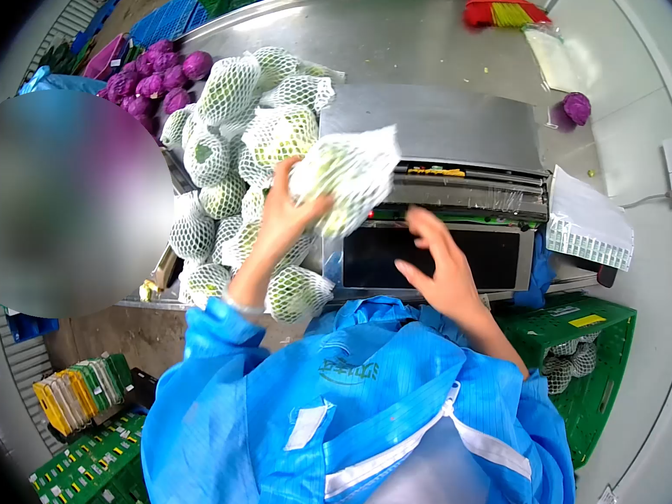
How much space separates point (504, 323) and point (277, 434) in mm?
662

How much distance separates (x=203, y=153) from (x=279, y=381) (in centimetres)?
49.8

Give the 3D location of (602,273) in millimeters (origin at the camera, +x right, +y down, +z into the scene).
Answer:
(675, 51, 414)

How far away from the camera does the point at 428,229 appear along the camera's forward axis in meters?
0.313

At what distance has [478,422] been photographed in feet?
0.486

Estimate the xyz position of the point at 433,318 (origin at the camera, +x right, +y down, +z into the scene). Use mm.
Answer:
(183, 126, 466)

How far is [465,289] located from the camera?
0.311 meters

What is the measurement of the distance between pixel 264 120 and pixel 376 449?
0.556 metres

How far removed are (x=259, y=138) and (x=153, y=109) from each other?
640mm

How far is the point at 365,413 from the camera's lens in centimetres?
17.3

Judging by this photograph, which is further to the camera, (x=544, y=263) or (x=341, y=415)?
(x=544, y=263)

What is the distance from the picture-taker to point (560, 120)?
52.5 cm

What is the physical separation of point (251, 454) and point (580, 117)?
103.9 centimetres

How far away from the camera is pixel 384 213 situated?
52.1cm

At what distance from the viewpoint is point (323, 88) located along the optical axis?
47.3 centimetres

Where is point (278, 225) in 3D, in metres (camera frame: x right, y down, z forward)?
(-0.075, -0.034, 0.337)

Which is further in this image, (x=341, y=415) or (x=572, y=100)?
(x=572, y=100)

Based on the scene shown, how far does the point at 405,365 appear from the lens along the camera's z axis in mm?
206

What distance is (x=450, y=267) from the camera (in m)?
0.307

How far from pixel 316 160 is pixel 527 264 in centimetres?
51.3
